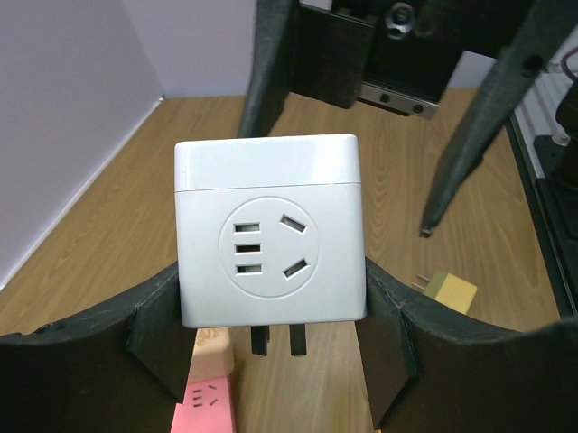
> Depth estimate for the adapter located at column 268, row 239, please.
Maybe 0.108 m.
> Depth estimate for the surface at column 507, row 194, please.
Maybe 0.470 m.
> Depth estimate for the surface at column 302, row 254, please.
Maybe 0.108 m.
